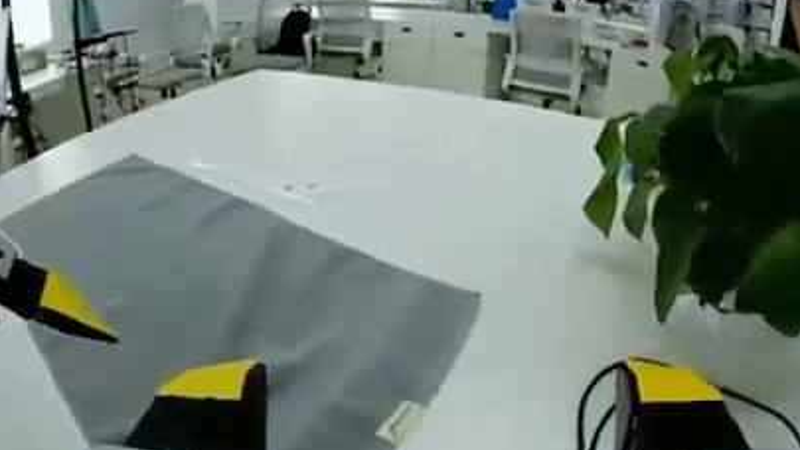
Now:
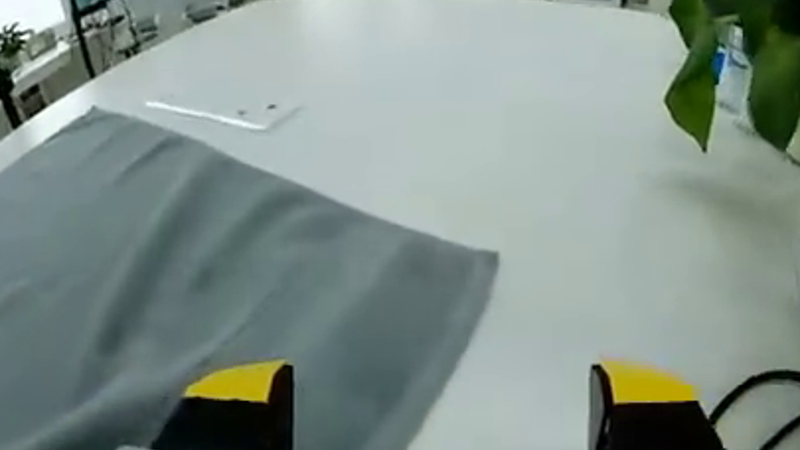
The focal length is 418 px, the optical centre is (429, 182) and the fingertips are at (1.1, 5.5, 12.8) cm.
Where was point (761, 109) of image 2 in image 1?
[630, 221]
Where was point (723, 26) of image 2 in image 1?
[624, 161]
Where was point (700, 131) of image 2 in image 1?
[605, 227]
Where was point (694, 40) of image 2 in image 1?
[607, 164]
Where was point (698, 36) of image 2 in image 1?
[610, 163]
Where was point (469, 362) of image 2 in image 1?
[455, 373]
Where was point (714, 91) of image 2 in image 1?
[615, 202]
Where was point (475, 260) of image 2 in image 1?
[463, 298]
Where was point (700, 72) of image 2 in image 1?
[609, 188]
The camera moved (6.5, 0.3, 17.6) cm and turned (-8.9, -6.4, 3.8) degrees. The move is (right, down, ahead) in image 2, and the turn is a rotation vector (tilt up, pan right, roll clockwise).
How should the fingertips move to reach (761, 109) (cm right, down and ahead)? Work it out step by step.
Match in image 1: (630, 221)
Lens distortion: too large to triangulate
Estimated depth ~ 15.2 cm
Right of the camera ~ 16.0 cm
Down from the camera ~ -3.5 cm
From the fingertips = (right, down, depth) - fingertips = (16.0, -3.5, 15.2) - (1.1, 5.5, 12.8) = (14.9, -9.0, 2.4) cm
Would the fingertips close on that exact spot? no
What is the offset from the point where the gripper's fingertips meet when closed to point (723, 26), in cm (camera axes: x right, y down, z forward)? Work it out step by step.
Match in image 1: (624, 161)
Lens distortion: too large to triangulate
Estimated depth ~ 20.3 cm
Right of the camera ~ 18.7 cm
Down from the camera ~ -9.9 cm
From the fingertips = (right, down, depth) - fingertips = (18.7, -9.9, 20.3) - (1.1, 5.5, 12.8) = (17.6, -15.4, 7.5) cm
Would the fingertips close on that exact spot? no
